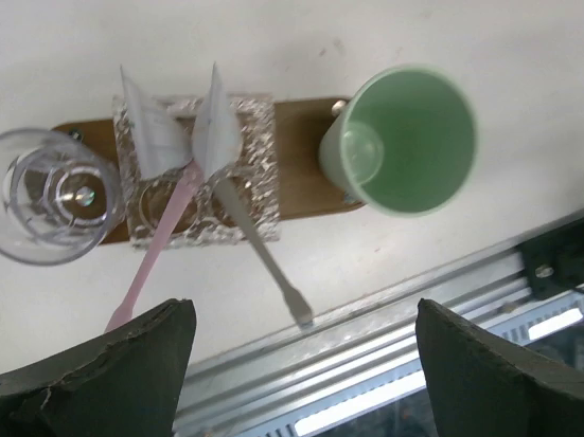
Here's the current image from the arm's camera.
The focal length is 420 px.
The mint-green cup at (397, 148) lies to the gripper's right.
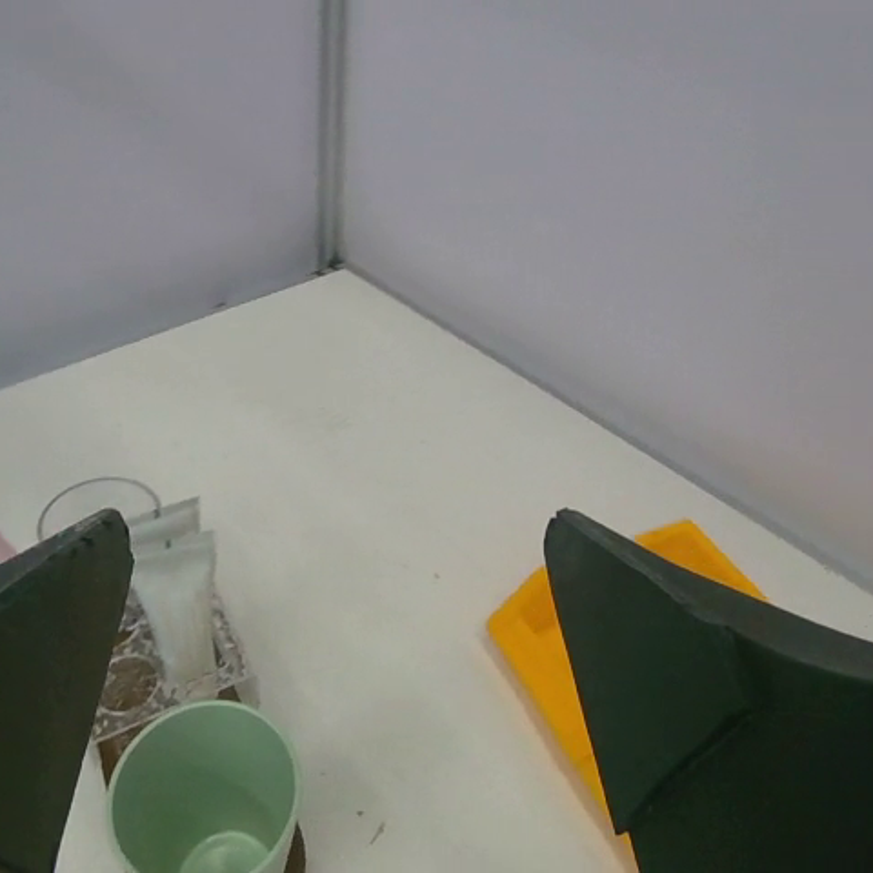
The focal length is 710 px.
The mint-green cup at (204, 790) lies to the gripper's left.
